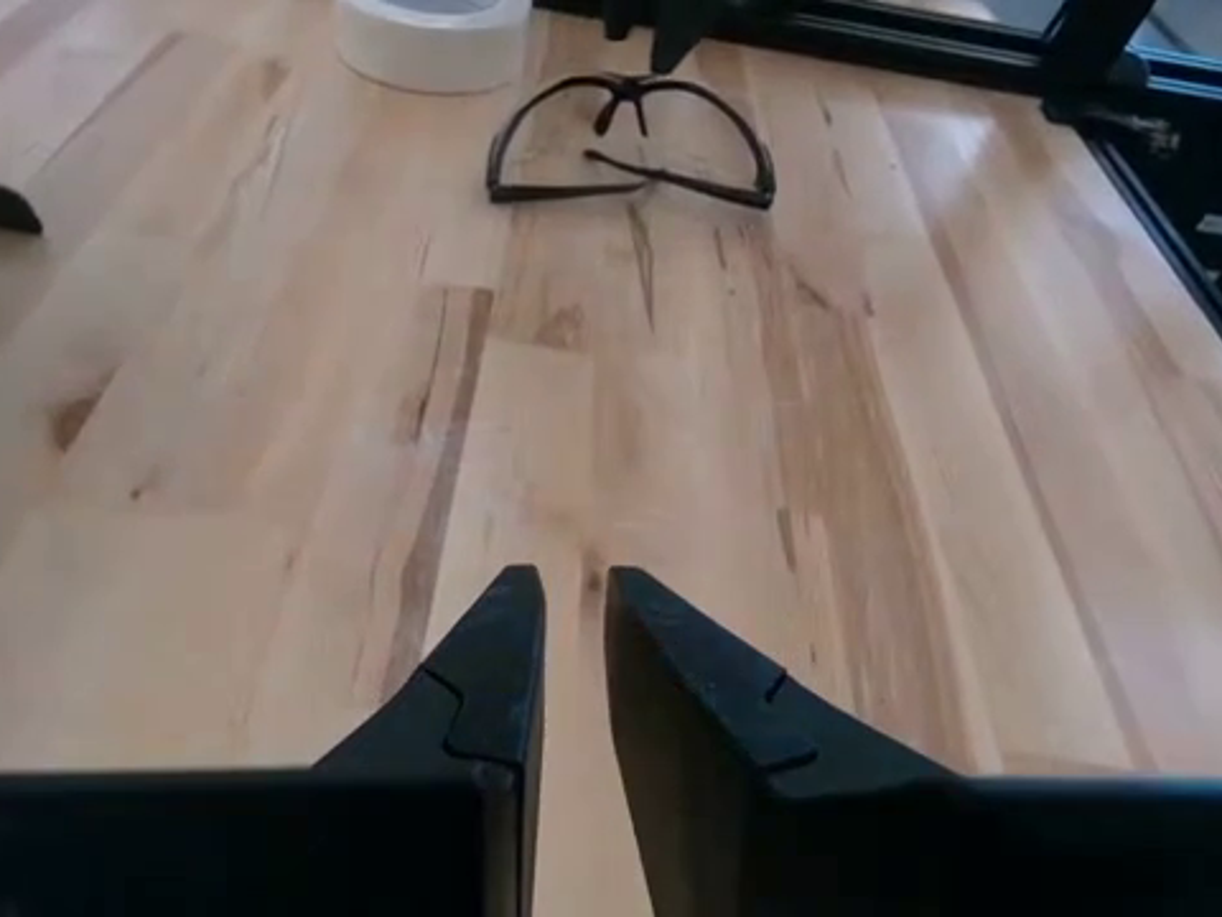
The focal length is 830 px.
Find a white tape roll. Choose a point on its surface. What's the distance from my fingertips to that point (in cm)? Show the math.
Where the fingertips would meet: pixel (594, 611), depth ~ 11.0 cm
White tape roll: pixel (428, 47), depth ~ 45.4 cm
Ahead = object depth - fingertip depth = 45.4 - 11.0 = 34.4 cm
Right of the fingertips ~ -6.0 cm
Down from the fingertips ~ -25.1 cm
Distance = sqrt(ahead**2 + right**2 + down**2) = sqrt(34.4**2 + (-6.0)**2 + (-25.1)**2) = 43.0 cm
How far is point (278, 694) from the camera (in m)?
0.232
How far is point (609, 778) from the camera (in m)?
0.229
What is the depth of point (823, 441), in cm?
32.7
